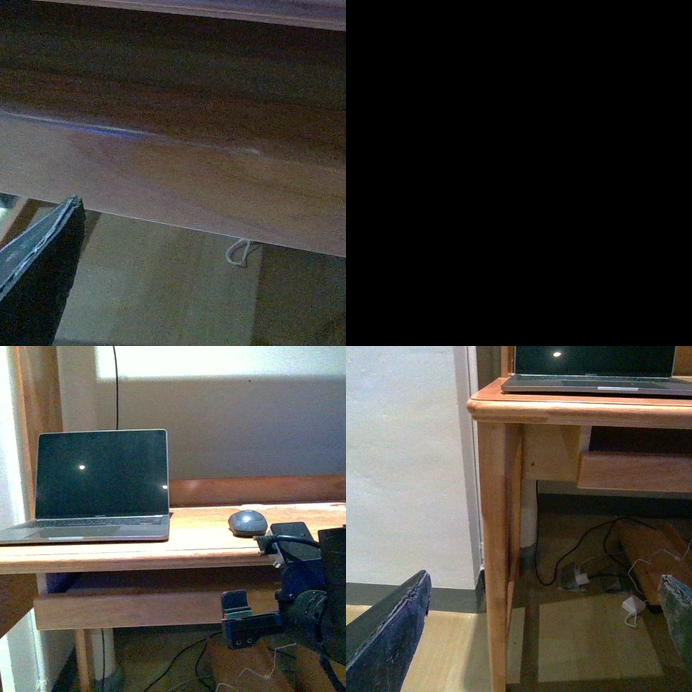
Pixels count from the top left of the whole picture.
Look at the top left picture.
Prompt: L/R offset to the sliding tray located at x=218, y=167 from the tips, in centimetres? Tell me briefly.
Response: Roughly 0.5cm left for the sliding tray located at x=218, y=167.

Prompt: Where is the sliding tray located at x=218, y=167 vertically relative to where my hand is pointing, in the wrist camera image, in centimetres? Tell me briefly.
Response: Looks like 0.6cm up.

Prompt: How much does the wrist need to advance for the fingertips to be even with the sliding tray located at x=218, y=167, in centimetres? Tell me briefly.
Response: Close to 1.1cm.

